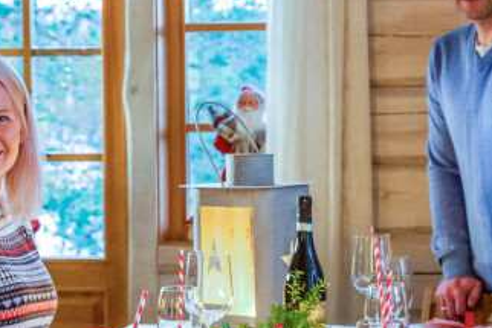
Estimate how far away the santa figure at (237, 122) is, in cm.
300.6
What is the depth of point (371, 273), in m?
2.477
